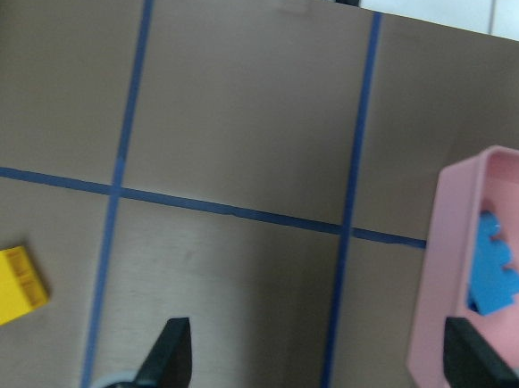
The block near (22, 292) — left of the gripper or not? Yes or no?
yes
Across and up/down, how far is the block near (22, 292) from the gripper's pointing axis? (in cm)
left 26.1 / down 7.6
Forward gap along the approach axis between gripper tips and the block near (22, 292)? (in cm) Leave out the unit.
21.5
